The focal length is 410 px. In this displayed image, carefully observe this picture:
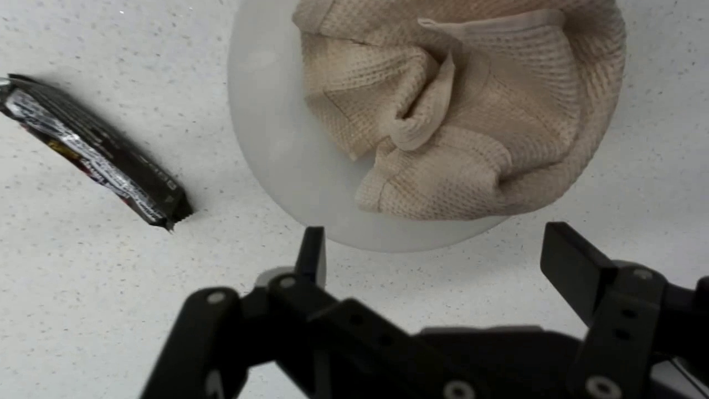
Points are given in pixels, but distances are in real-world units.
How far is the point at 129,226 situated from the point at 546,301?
401mm

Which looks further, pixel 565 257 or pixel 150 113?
pixel 150 113

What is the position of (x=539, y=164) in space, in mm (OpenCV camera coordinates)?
(94, -18, 209)

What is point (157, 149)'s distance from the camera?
0.29 metres

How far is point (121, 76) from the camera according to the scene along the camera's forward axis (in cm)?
26.4

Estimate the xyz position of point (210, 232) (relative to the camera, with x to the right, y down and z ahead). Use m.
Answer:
(-0.118, 0.026, 0.329)

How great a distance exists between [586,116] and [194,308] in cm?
19.7

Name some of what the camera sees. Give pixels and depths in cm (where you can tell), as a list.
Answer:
- towel (498, 116): 21.8 cm
- bowl (271, 144)

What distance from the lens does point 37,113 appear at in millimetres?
241

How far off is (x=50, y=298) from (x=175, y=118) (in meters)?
0.20

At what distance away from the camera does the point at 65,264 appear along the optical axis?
1.067ft

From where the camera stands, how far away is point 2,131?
270mm

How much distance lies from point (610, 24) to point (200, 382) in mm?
209

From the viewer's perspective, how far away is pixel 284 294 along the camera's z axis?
11.0 cm

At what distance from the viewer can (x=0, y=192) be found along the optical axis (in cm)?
29.0

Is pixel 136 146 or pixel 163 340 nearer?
pixel 136 146

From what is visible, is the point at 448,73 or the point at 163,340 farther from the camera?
the point at 163,340

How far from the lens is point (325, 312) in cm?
9.5
